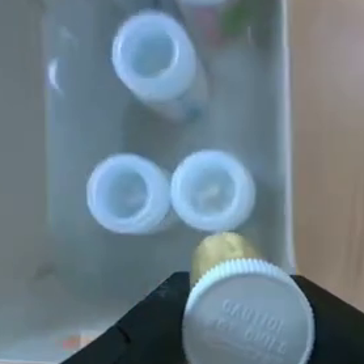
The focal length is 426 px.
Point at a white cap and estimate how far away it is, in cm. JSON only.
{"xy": [249, 358], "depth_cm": 7.9}
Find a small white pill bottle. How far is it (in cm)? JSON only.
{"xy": [246, 327], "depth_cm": 7.9}
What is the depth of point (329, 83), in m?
0.225
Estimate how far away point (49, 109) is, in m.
0.241
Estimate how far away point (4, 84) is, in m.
0.202
